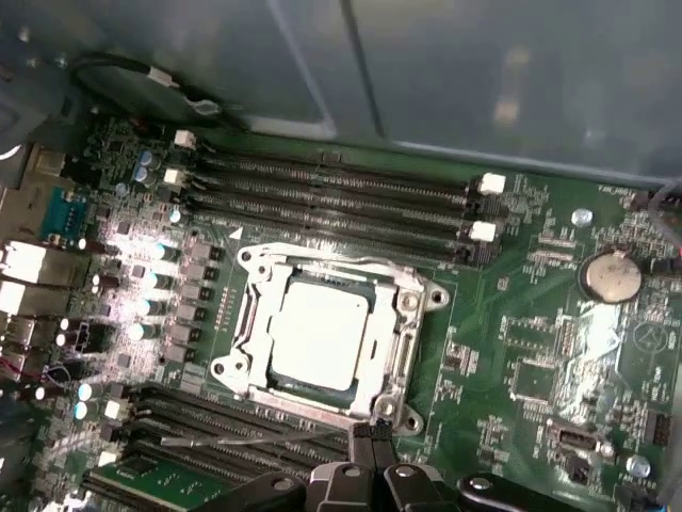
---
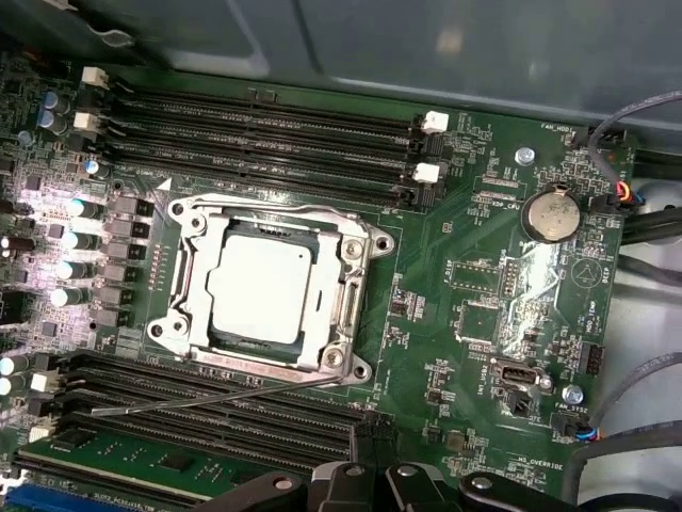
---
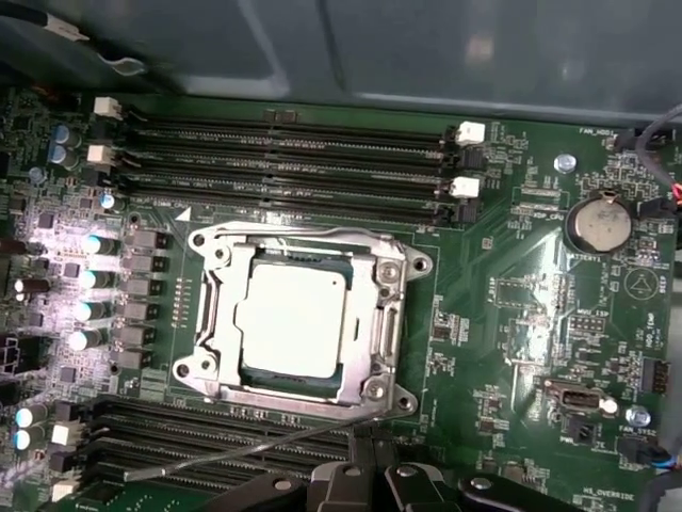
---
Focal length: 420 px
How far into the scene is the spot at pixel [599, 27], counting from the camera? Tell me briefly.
The camera is 0.112 m from the spot at pixel [599, 27].

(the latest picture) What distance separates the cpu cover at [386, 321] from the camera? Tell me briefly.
About 0.165 m.

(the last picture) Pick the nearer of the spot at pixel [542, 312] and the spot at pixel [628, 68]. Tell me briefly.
The spot at pixel [628, 68] is nearer the lens.

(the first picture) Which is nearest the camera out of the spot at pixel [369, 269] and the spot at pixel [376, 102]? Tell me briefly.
Going with the spot at pixel [376, 102].

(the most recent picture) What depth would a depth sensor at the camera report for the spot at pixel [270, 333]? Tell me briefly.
It's about 0.169 m away.

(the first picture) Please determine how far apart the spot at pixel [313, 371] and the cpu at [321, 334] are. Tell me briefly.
About 0.017 m apart.

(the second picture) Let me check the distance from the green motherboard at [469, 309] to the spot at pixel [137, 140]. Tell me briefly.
About 0.167 m.

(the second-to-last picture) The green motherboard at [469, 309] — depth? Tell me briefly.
Estimated at 0.178 m.

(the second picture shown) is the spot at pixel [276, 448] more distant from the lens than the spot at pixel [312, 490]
Yes

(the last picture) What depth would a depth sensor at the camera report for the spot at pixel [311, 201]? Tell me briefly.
Looks like 0.176 m.

